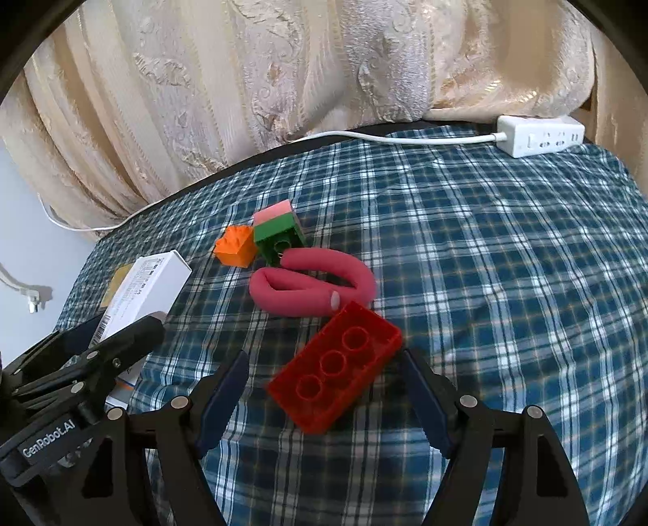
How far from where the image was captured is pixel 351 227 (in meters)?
0.194

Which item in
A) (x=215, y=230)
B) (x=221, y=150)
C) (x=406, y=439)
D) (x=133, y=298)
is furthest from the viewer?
(x=221, y=150)

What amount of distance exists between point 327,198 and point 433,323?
0.154 meters

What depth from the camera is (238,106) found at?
0.915 feet

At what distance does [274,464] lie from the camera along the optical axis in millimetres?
105

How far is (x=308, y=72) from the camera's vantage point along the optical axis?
0.748ft

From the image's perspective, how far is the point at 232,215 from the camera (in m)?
0.263

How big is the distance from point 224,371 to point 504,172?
11.02 inches

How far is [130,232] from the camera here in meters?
0.392

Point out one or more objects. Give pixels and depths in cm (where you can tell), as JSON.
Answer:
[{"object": "red brick", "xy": [336, 368], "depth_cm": 11.4}, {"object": "orange brick", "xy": [237, 245], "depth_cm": 19.4}, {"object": "white power strip", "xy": [543, 136]}, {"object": "pink-and-green block", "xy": [280, 231], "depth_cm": 16.6}]

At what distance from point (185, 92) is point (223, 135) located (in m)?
0.103

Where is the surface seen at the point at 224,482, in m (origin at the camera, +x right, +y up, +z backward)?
(-0.059, -0.116, -0.102)

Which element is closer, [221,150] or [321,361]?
[321,361]

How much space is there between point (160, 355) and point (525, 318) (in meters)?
0.266

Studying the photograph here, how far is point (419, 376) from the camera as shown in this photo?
0.283 feet

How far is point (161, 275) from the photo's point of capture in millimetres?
125

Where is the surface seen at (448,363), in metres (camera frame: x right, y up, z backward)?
(0.063, -0.041, -0.113)

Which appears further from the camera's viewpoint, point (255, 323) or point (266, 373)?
point (255, 323)
